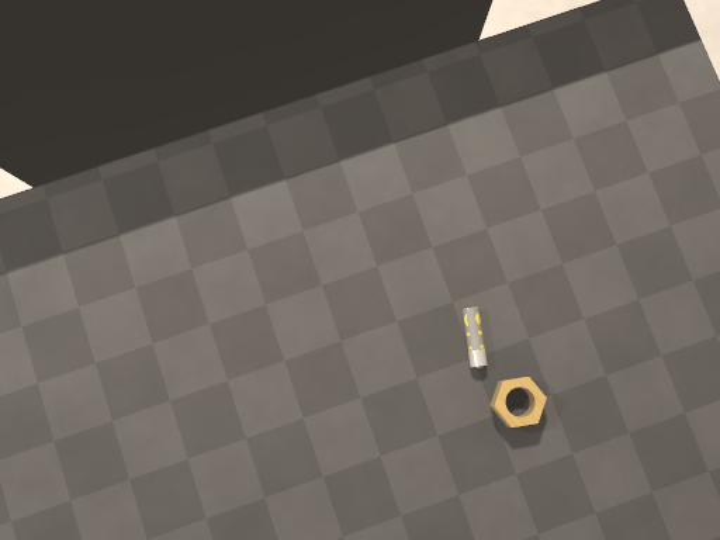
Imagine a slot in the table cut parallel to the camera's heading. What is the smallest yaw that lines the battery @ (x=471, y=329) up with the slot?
approx. 8°
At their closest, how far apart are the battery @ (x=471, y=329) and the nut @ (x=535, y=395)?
approx. 1.7 centimeters
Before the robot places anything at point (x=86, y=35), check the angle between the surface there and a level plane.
approx. 90°
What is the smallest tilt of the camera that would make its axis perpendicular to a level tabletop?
approx. 9°
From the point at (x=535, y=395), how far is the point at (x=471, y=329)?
approx. 7.5 centimeters
